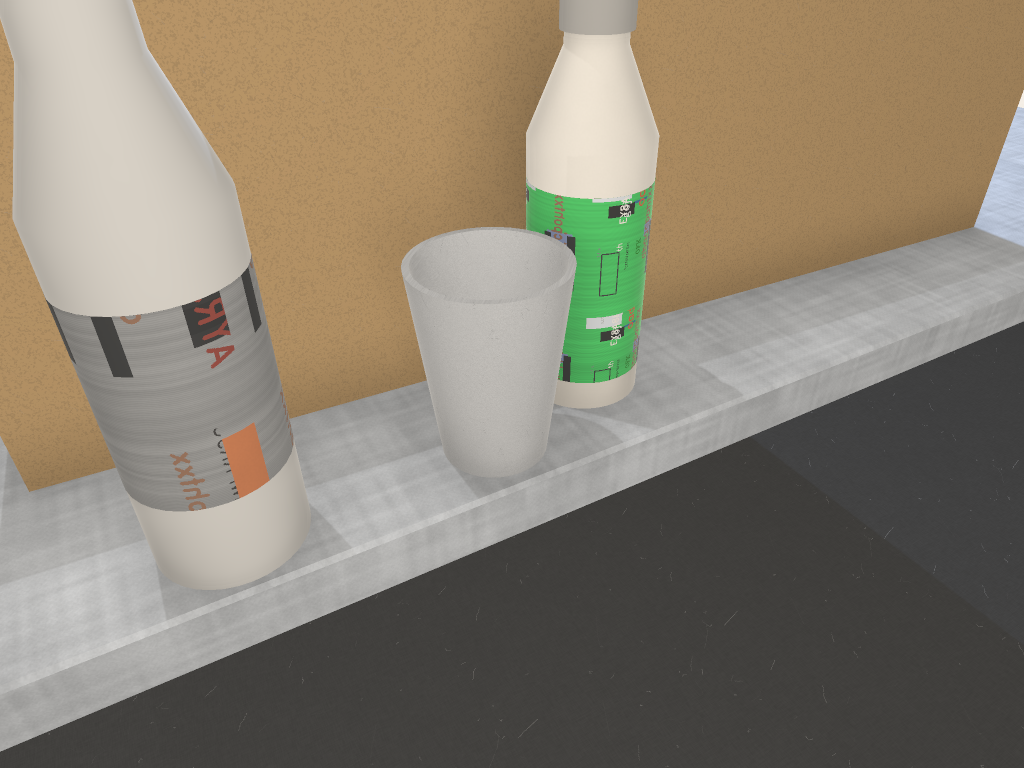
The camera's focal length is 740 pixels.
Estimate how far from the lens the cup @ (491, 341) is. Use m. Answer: 0.272m
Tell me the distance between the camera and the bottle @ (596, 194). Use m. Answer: 0.300m
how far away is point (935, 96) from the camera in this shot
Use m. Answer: 0.445m
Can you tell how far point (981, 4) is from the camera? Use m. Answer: 0.424m
